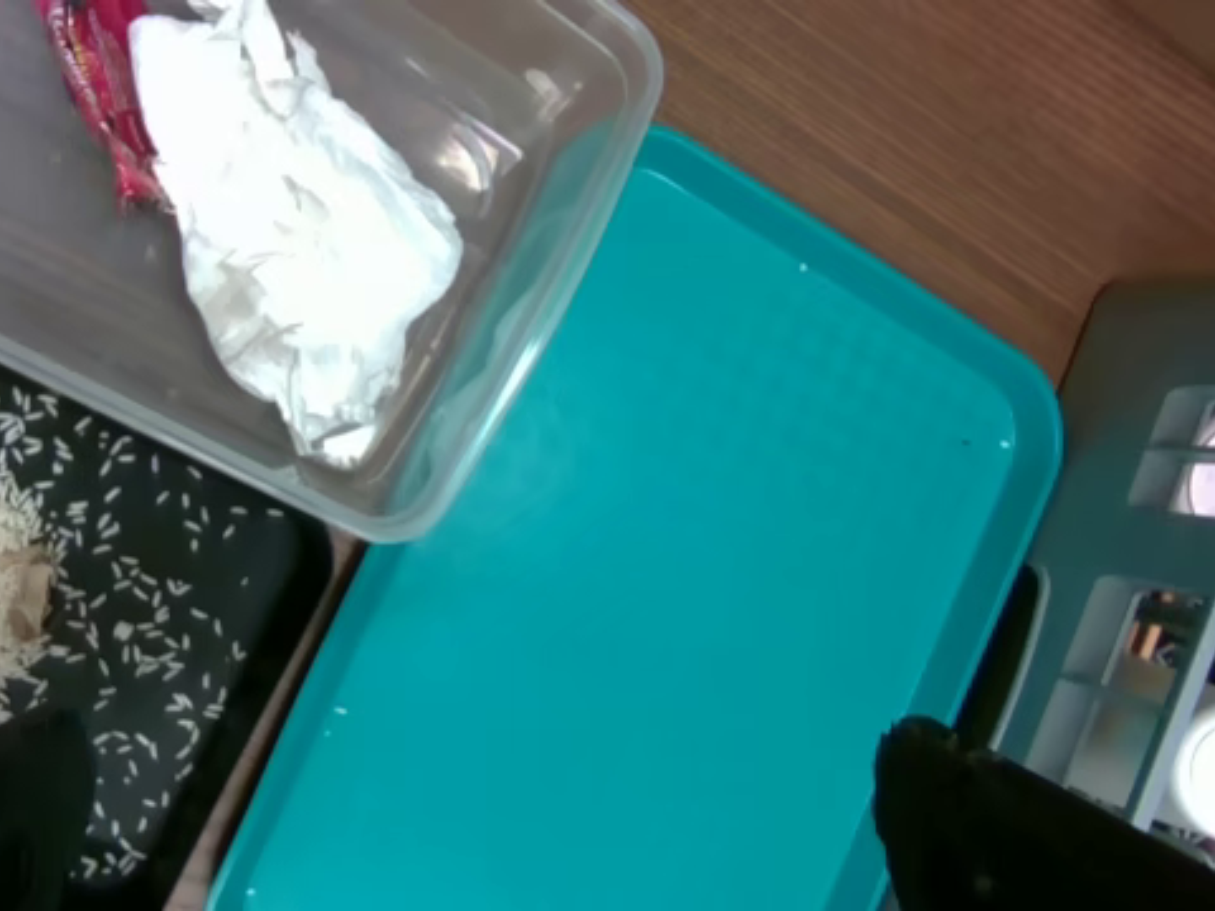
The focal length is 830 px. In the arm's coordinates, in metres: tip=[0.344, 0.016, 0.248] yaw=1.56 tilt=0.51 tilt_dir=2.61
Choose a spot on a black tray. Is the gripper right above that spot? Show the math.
Black tray: at (259, 570)
Where the gripper would land: (322, 526)
Gap right in the image ≈ -0.025 m
Gap up in the image ≈ -0.018 m
Image right, in the arm's axes = (cos(yaw), sin(yaw)) = (cos(1.56), sin(1.56)) = (0.011, 1.000)
Image up, in the arm's axes = (-sin(yaw), cos(yaw)) = (-1.000, 0.011)
Move = gap right × image right + gap up × image up = -0.025 × (0.011, 1.000) + (-0.018) × (-1.000, 0.011) = (0.018, -0.025) m
Target = tip + move = (0.344, 0.016) + (0.018, -0.025) = (0.362, -0.009) m
Length of the move = √(0.018² + (-0.025)²) = 0.031 m
Lined up (within 0.02 m)? 0.031 ≥ 0.02, so no
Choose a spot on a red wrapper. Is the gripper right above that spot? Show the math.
Red wrapper: at (112, 122)
Where the gripper would land: (322, 526)
Gap right in the image ≈ -0.076 m
Gap up in the image ≈ 0.142 m
Image right, in the arm's axes = (cos(yaw), sin(yaw)) = (cos(1.56), sin(1.56)) = (0.011, 1.000)
Image up, in the arm's axes = (-sin(yaw), cos(yaw)) = (-1.000, 0.011)
Move = gap right × image right + gap up × image up = -0.076 × (0.011, 1.000) + 0.142 × (-1.000, 0.011) = (-0.143, -0.074) m
Target = tip + move = (0.344, 0.016) + (-0.143, -0.074) = (0.201, -0.058) m
Length of the move = √((-0.143)² + (-0.074)²) = 0.161 m
Lined up (within 0.02 m)? 0.161 ≥ 0.02, so no
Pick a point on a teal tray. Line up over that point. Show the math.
Teal tray: at (623, 666)
Where the gripper would land: (322, 526)
Gap right in the image ≈ 0.137 m
Gap up in the image ≈ -0.067 m
Image right, in the arm's axes = (cos(yaw), sin(yaw)) = (cos(1.56), sin(1.56)) = (0.011, 1.000)
Image up, in the arm's axes = (-sin(yaw), cos(yaw)) = (-1.000, 0.011)
Move = gap right × image right + gap up × image up = 0.137 × (0.011, 1.000) + (-0.067) × (-1.000, 0.011) = (0.069, 0.136) m
Target = tip + move = (0.344, 0.016) + (0.069, 0.136) = (0.413, 0.152) m
Length of the move = √(0.069² + 0.136²) = 0.153 m
Lined up before the move (within 0.02 m)? 0.153 ≥ 0.02, so no
